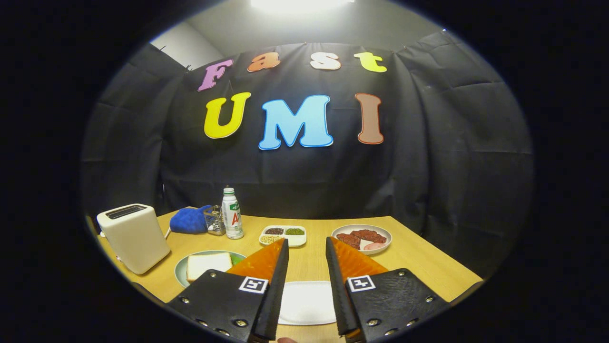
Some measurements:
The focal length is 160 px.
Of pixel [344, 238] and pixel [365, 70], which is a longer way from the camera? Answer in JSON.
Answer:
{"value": "pixel [365, 70]"}
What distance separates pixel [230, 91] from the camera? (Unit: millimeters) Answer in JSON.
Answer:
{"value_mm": 711}
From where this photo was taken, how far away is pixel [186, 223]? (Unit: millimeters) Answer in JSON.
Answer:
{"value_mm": 418}
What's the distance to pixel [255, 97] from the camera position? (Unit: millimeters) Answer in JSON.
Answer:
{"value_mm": 704}
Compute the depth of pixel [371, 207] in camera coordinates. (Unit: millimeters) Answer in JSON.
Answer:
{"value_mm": 732}
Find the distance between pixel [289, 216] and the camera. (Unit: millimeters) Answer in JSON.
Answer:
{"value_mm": 730}
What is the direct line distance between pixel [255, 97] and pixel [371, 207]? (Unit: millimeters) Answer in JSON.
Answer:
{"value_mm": 902}
